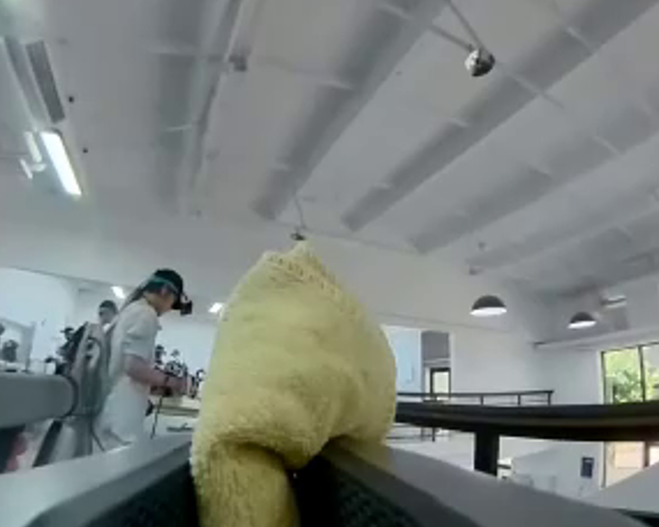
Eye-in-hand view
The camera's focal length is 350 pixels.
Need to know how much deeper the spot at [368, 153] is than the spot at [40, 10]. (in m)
2.29
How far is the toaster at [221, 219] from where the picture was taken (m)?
toaster not found
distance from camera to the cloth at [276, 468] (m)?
0.08
